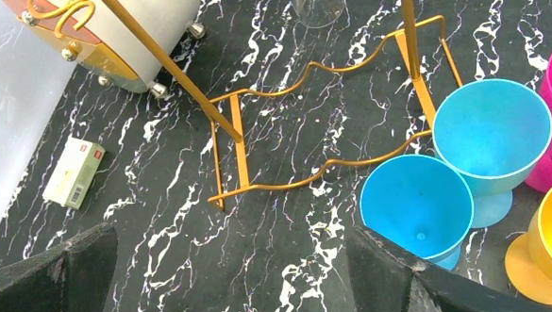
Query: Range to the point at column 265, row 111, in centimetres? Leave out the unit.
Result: 60.9
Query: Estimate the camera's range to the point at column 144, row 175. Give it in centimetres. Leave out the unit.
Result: 64.1
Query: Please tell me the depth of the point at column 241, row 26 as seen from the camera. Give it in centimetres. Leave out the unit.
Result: 69.6
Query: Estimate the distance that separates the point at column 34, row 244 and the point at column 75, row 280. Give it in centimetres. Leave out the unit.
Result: 67.6
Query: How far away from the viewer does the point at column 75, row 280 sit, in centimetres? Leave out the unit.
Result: 10.6
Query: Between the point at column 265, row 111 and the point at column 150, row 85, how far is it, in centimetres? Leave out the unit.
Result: 18.8
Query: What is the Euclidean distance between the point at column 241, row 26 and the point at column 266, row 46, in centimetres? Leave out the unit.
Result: 7.0
